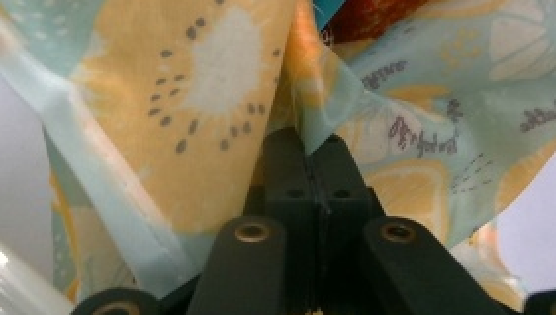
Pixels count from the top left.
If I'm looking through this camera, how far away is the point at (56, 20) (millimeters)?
about 96 millimeters

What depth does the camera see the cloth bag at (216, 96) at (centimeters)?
about 8.8 centimeters

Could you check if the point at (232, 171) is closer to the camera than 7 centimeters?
no

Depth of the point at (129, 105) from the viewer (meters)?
about 0.088 meters

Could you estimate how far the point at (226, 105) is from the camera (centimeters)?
about 8.8 centimeters

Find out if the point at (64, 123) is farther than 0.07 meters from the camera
yes

